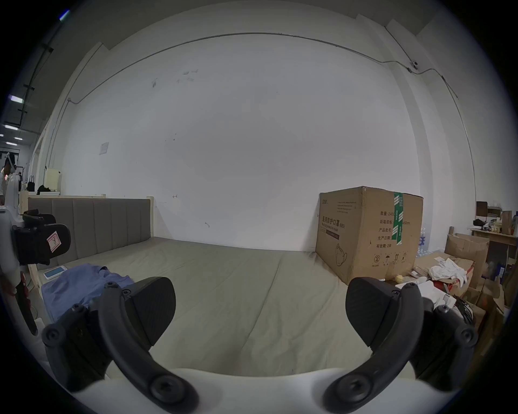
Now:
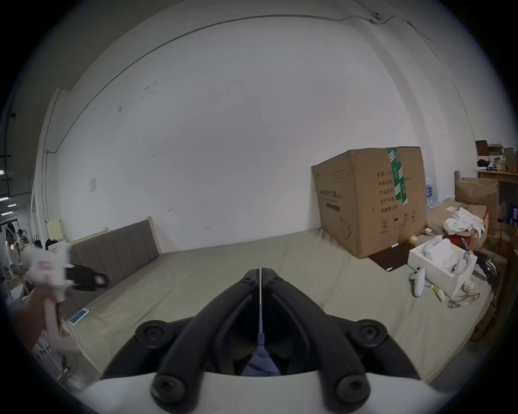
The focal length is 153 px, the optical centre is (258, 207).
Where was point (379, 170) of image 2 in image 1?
[383, 209]
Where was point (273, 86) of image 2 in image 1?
[304, 110]
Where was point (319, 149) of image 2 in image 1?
[331, 179]
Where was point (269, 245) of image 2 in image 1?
[264, 256]
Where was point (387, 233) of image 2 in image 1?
[378, 267]
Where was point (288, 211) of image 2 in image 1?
[288, 228]
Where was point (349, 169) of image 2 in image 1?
[357, 202]
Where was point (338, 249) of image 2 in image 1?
[329, 274]
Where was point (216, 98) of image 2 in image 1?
[249, 105]
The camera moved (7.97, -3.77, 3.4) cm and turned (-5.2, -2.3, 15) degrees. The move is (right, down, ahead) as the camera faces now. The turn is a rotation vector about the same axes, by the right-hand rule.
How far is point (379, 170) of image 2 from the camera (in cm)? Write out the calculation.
Match in image 1: (383, 209)
Lens distortion: too large to triangulate
Estimated depth ≈ 52.7 cm
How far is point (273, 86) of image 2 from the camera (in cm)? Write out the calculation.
Match in image 1: (304, 110)
Lens distortion: too large to triangulate
Estimated depth ≈ 103.9 cm
